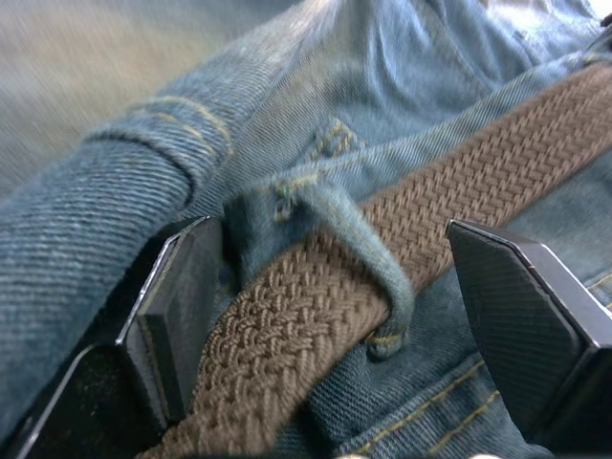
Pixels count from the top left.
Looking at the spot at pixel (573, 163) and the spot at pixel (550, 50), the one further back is the spot at pixel (550, 50).
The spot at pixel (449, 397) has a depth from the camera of 94 millimeters.
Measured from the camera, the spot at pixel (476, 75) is 172 millimeters away.
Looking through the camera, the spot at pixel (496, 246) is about 78 millimeters away.
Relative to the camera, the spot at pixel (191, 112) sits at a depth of 79 millimeters.
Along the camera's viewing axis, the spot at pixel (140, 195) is 67 millimeters out.
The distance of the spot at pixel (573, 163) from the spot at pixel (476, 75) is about 61 millimeters.
